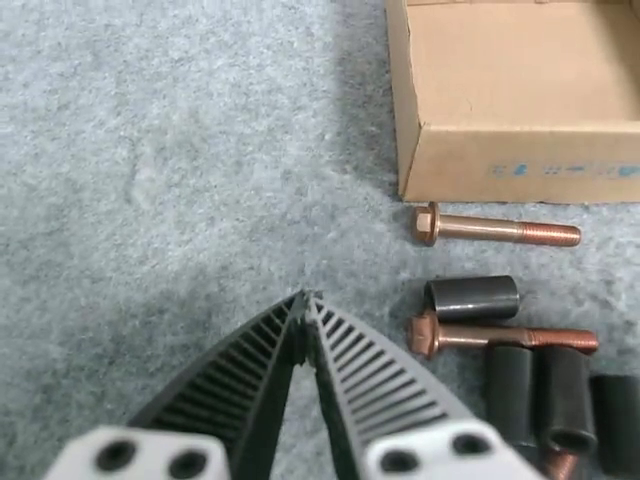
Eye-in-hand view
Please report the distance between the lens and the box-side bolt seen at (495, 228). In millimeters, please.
199
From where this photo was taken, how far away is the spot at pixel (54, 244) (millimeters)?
207
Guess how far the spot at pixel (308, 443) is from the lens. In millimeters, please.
167
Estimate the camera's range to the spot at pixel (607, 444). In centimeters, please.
15.9
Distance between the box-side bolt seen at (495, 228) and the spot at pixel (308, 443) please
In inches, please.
4.7
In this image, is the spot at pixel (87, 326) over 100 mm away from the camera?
yes
